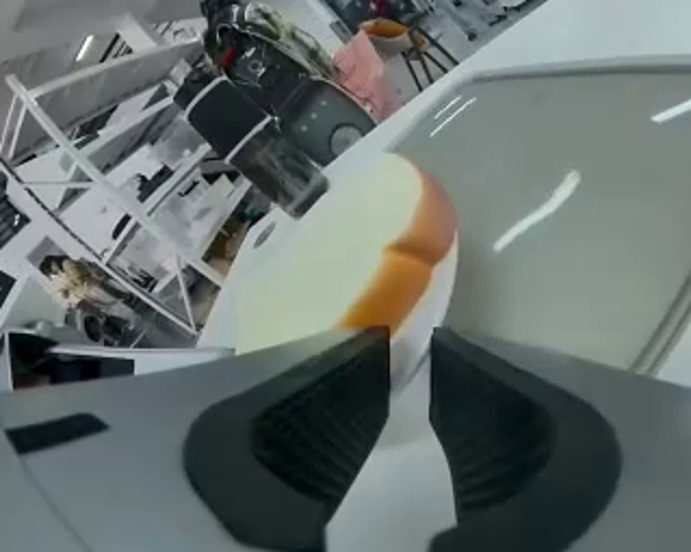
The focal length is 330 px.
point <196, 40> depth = 2.49 metres
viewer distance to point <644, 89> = 0.14 metres
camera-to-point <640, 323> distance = 0.11 metres
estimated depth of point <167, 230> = 1.71 metres
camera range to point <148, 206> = 1.63 metres
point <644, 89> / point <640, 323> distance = 0.17 metres
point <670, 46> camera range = 0.13 metres
